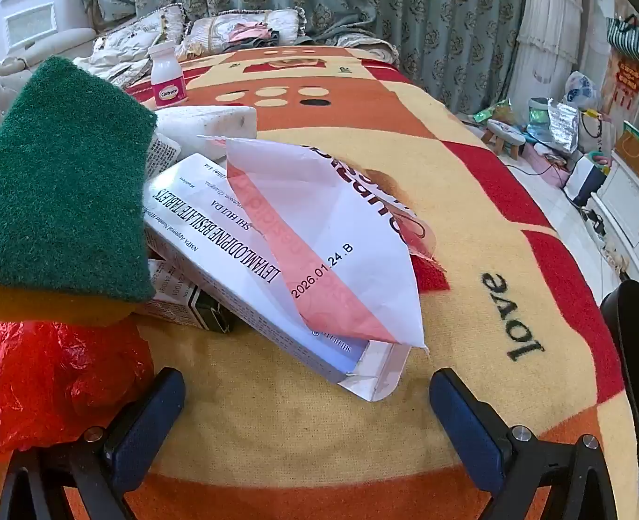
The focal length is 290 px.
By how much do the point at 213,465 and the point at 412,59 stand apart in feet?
7.194

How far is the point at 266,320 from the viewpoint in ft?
0.290

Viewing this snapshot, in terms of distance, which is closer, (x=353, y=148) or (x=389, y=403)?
(x=389, y=403)

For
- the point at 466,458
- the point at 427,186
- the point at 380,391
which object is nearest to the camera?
the point at 466,458

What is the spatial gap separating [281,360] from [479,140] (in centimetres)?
32.6

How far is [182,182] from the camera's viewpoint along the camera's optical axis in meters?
0.108

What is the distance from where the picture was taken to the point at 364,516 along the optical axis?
0.069m

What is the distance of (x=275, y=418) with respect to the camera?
0.093m

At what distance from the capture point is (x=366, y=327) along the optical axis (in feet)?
0.259

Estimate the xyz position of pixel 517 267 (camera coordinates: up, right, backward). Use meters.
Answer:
(-0.001, 0.123, -0.149)

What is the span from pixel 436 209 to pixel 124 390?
0.194 m

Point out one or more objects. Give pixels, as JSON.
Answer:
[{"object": "red bag", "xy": [44, 388]}]

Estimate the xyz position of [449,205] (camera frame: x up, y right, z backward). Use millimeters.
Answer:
(39, 90, -183)

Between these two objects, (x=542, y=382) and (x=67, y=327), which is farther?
(x=542, y=382)

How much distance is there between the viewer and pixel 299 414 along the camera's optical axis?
95 millimetres

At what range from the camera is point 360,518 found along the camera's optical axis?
0.225ft

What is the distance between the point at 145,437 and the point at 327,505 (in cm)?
6.5

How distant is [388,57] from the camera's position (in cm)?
96.7
